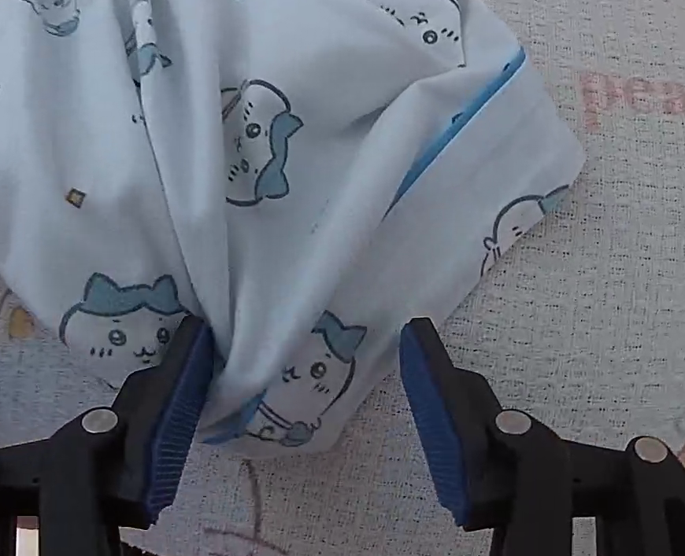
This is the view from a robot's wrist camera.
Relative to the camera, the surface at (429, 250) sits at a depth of 5.1in.
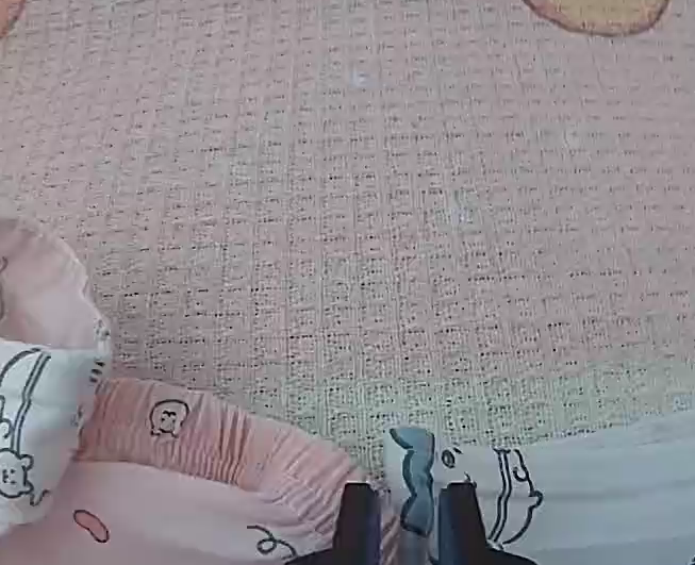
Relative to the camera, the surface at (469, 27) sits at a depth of 10.4in.
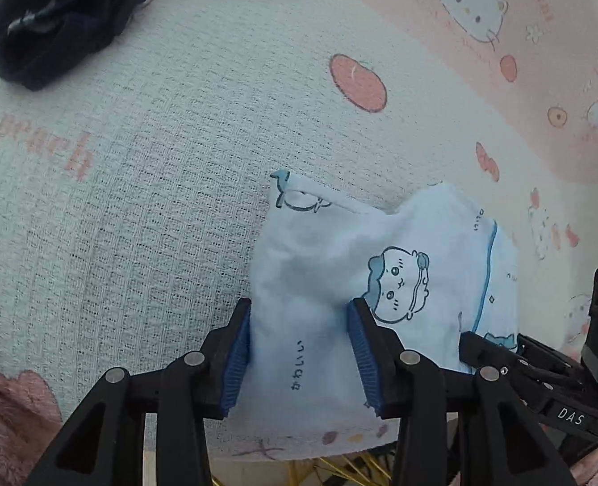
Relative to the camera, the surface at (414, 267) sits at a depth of 5.1in.
